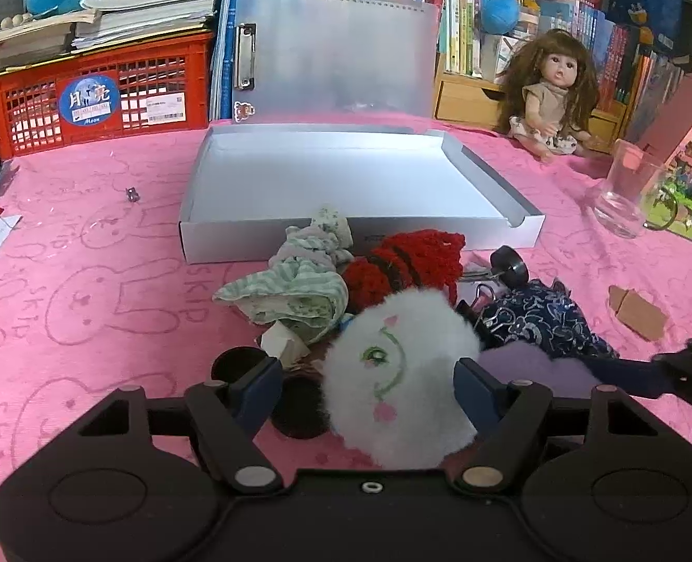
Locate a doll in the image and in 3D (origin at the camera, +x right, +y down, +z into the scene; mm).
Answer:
(556, 94), at (362, -325, 546)

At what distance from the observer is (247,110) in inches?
19.84

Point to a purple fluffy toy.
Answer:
(529, 359)

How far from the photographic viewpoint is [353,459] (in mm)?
171

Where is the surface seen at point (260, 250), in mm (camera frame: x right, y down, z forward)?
(-61, -21, 273)

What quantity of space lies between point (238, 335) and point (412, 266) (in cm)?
11.0

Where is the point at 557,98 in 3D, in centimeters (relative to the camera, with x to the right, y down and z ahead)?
(36.6, -31.9, 55.0)

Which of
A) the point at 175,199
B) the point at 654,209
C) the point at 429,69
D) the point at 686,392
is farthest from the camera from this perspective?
the point at 429,69

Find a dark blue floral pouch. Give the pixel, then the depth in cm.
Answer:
(544,323), 21.1 cm

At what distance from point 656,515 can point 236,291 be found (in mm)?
195

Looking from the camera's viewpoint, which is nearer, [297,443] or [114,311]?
[297,443]

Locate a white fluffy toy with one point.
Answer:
(398, 375)

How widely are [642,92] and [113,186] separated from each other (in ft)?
3.322

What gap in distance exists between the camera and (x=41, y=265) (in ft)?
0.809

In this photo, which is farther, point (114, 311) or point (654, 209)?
point (654, 209)

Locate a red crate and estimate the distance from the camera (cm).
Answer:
[101,94], 43.7 cm

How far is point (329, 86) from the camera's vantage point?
538mm

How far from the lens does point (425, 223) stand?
11.27 inches

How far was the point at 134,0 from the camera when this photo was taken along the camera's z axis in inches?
14.22

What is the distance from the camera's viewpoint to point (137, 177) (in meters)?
0.374

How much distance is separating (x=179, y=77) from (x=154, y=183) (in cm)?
21.2

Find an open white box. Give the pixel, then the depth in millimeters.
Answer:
(268, 233), 265 millimeters

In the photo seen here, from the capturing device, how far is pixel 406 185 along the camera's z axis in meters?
0.396
